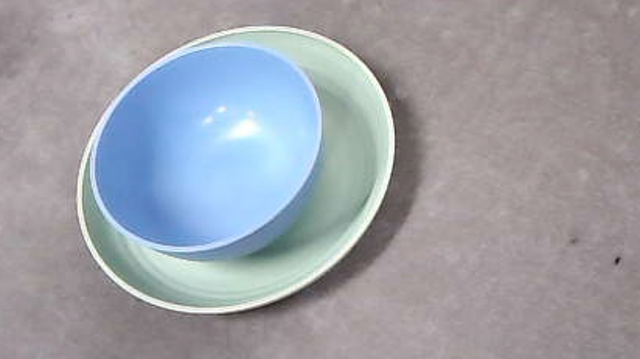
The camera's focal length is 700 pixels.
Input: Quick check: the blue bowl at pixel (207, 145) wider than 27 cm? Answer yes or no.
Output: No
Input: How far is the blue bowl at pixel (207, 145) from where the picture was taken?
Output: 44.2 cm
Input: How far is the green plate at pixel (359, 129) from me, looking through this camera?
Output: 42.7 cm
